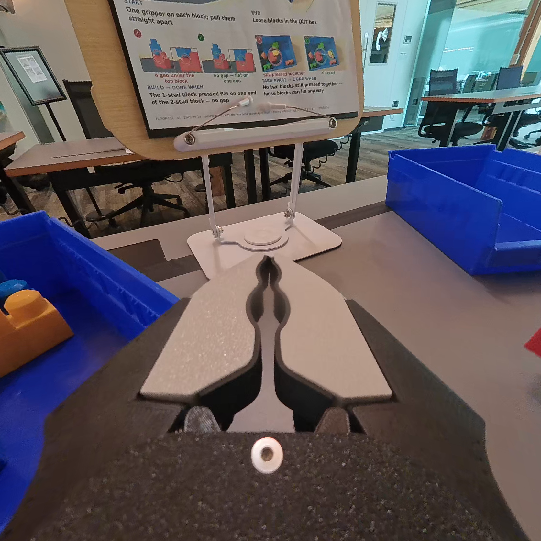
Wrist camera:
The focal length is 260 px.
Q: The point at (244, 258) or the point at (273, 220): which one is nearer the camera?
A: the point at (244, 258)
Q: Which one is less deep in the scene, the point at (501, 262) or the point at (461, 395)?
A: the point at (461, 395)
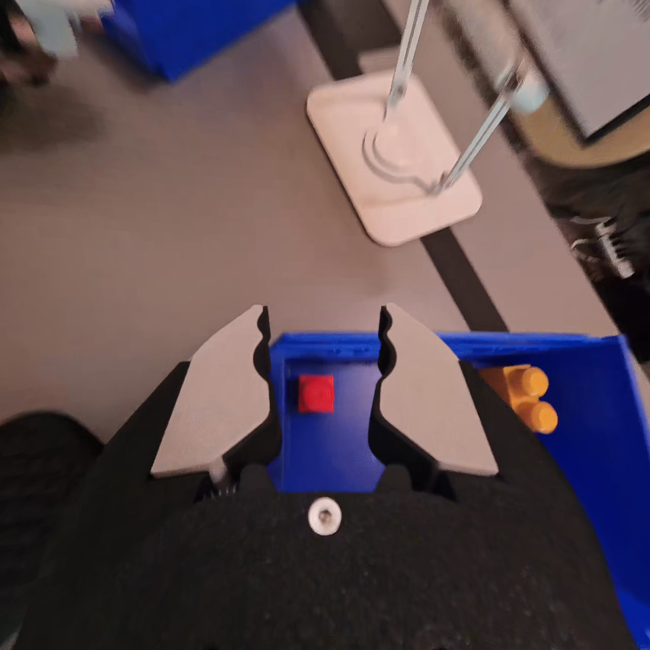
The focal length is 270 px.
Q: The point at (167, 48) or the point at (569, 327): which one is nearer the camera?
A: the point at (167, 48)
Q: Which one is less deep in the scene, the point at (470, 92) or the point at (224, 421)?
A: the point at (224, 421)
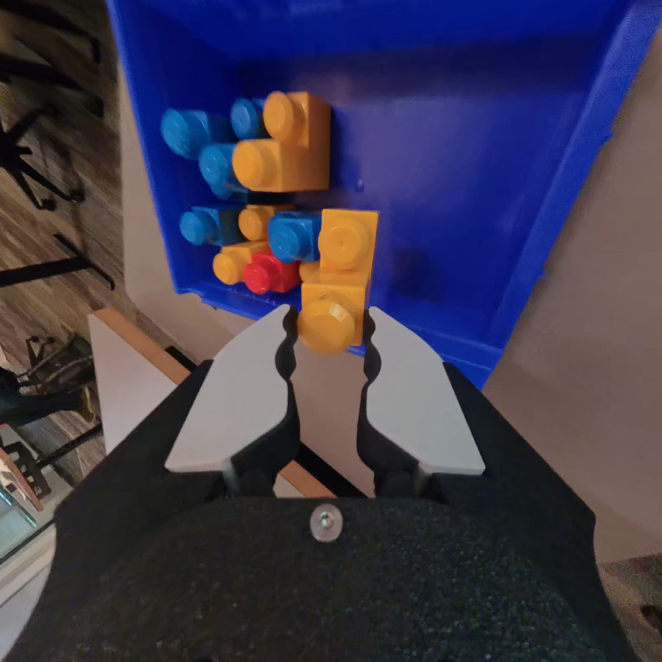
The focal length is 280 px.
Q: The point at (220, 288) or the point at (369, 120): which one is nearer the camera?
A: the point at (369, 120)
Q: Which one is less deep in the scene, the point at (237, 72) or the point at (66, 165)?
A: the point at (237, 72)
